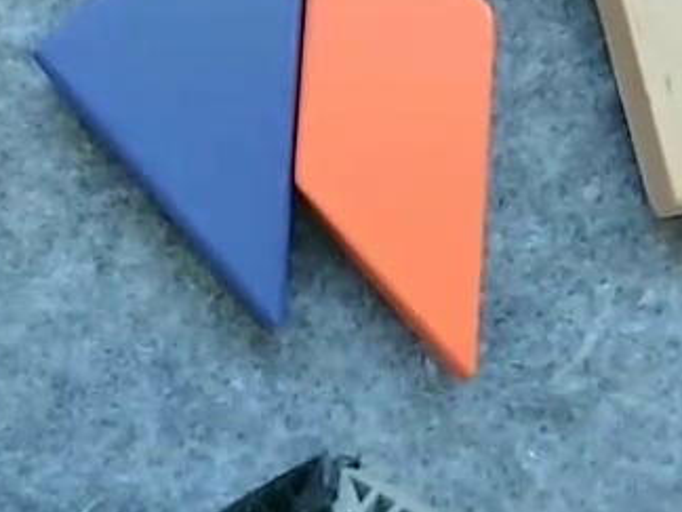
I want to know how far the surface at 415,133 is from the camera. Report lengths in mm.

123mm from the camera.

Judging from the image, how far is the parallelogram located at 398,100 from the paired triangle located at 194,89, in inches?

Estimated: 1.0in.

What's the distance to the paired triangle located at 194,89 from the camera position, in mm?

The camera is 123mm from the paired triangle located at 194,89.

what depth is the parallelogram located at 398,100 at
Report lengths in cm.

Around 12.4cm.

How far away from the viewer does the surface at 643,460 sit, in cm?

The depth is 12.8cm.

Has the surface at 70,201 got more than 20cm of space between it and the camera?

No

